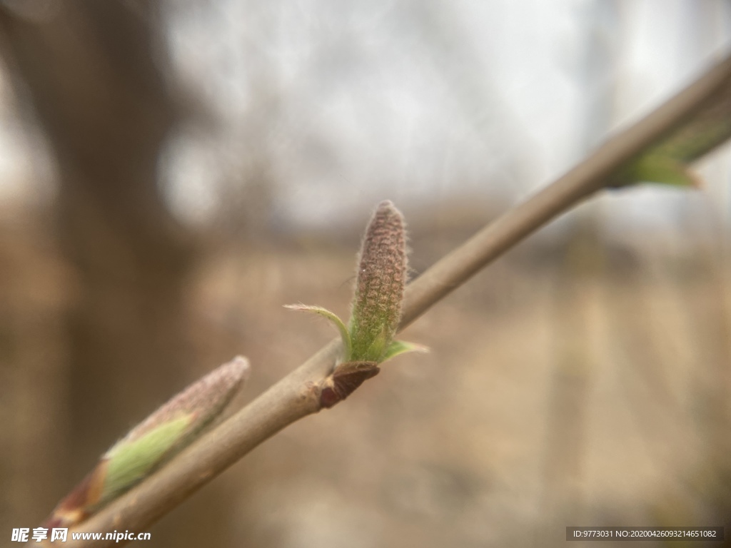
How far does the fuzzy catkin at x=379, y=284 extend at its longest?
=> About 0.014 m
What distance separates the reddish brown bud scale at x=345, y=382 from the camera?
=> About 0.040 m
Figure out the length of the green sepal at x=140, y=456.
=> About 0.013 m
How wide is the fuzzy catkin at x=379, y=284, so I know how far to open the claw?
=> About 0.004 m
